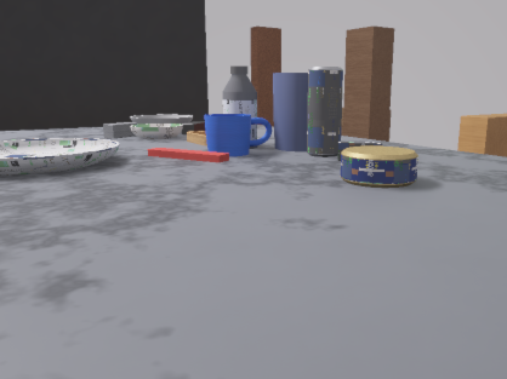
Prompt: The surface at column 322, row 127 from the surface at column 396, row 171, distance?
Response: 0.226 m

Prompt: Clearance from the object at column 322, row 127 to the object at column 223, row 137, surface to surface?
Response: 0.065 m

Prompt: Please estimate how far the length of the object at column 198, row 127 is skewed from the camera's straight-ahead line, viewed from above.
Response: 18 degrees

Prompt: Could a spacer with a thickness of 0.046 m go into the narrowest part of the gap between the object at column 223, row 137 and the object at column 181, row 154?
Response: Nope

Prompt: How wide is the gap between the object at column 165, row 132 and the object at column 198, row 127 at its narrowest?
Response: 0.021 m

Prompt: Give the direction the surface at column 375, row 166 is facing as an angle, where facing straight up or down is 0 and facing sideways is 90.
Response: 90 degrees

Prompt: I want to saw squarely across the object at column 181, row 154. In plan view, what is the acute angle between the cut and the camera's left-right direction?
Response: 58 degrees

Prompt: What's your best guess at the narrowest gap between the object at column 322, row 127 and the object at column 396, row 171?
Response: 0.136 m

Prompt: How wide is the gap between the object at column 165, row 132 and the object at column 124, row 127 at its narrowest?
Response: 0.019 m

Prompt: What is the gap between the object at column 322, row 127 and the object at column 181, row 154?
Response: 0.127 m

